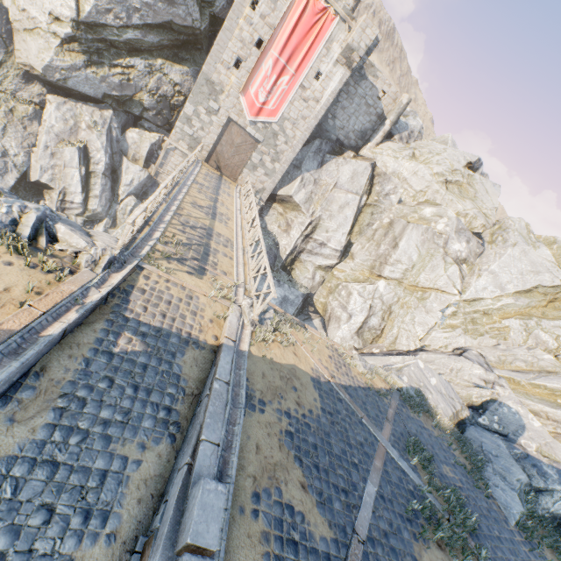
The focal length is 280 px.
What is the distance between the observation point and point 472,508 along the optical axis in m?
8.52

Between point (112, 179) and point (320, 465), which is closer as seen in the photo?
point (320, 465)

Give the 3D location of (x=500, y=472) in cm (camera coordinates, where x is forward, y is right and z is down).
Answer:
(1085, 849, 741)

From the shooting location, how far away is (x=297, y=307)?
946 inches

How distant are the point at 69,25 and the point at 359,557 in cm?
2813

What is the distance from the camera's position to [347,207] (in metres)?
25.4

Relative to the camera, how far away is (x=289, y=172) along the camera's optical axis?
25.8 meters

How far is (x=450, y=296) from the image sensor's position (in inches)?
802

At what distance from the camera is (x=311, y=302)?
2505 centimetres

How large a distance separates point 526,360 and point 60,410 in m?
22.6

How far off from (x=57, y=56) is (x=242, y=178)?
13.8 meters

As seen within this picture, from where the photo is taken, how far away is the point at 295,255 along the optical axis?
25469 mm

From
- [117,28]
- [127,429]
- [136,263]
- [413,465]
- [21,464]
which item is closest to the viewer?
[21,464]

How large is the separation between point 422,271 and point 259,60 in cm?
1972

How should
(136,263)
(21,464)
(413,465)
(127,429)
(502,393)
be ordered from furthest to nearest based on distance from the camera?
(502,393) → (413,465) → (136,263) → (127,429) → (21,464)

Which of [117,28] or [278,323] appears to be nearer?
[278,323]

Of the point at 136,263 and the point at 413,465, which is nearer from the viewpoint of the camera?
the point at 136,263

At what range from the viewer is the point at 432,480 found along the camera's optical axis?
817cm

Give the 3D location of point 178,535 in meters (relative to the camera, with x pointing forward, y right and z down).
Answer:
(3.79, -1.38, 3.44)

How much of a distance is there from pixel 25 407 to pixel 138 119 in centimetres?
2469

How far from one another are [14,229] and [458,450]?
15695mm

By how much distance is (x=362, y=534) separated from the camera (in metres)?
5.57

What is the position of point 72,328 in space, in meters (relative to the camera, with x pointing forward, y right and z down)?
(5.45, -4.05, 0.93)
